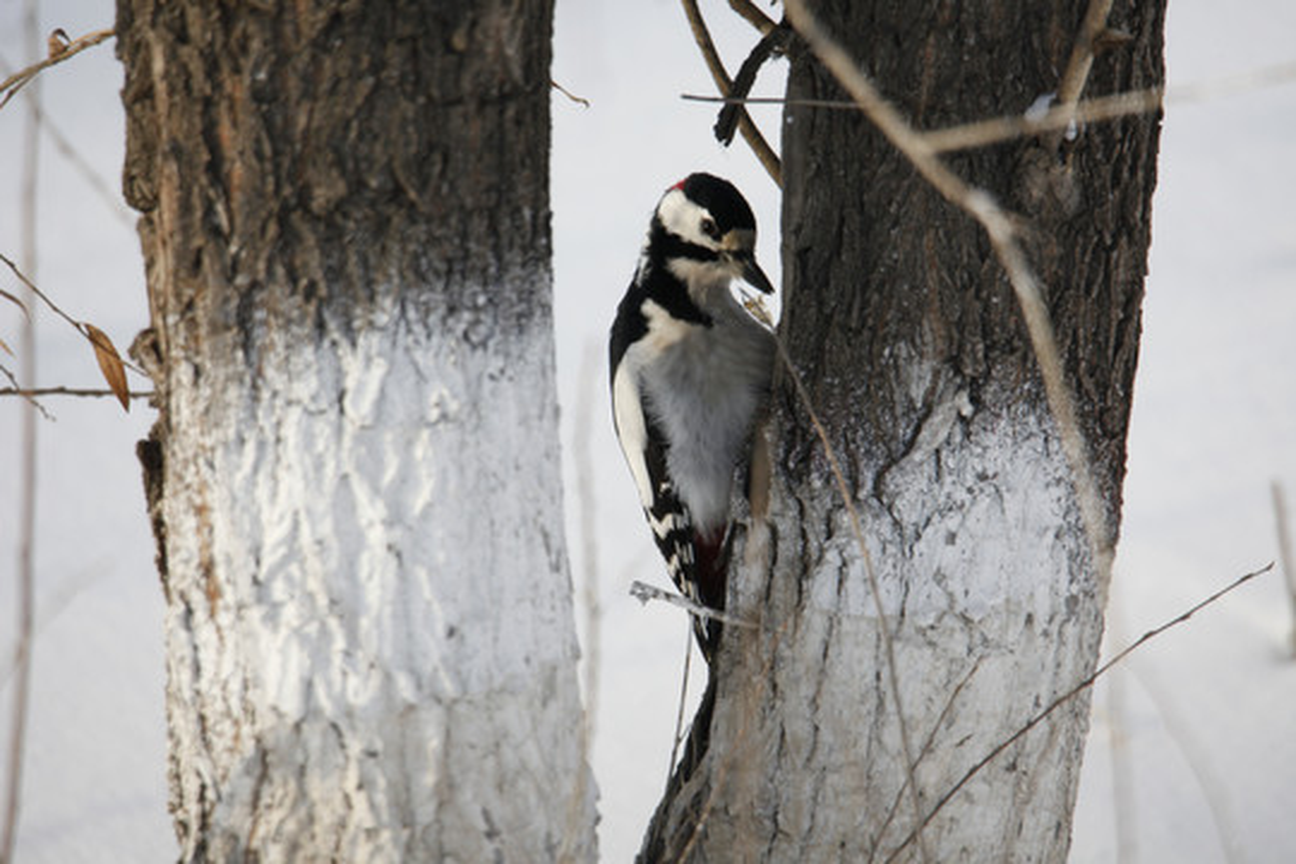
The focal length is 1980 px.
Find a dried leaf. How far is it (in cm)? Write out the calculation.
Pixel: (109, 363)
Edge pixels: (92, 325), (128, 409)
Size in the image = sqrt((128 - 92)^2 + (409 - 325)^2) = 91 px
Real size ≈ 3.5 cm
Distance from the camera = focal length * real size / size in the image = 1980 * 3.5 / 91 = 76.2 cm
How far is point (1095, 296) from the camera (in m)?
0.757
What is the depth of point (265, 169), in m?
0.655
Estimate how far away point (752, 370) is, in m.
0.896
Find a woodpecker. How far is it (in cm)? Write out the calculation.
Pixel: (692, 380)
Edge pixels: (697, 174), (706, 658)
Size in the image = sqrt((706 - 697)^2 + (658 - 174)^2) = 484 px
Real size ≈ 22.6 cm
Distance from the camera = focal length * real size / size in the image = 1980 * 22.6 / 484 = 92.5 cm
